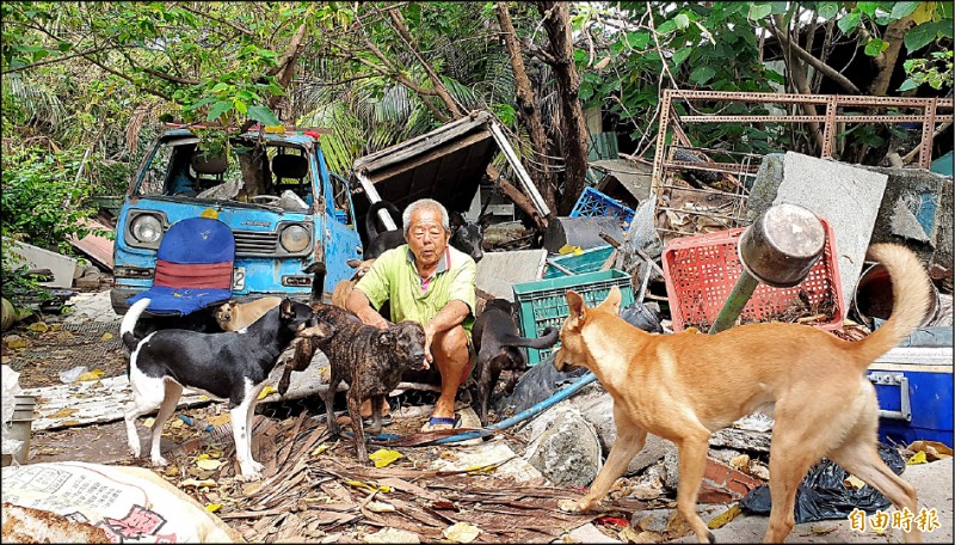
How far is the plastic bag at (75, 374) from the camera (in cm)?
691.0
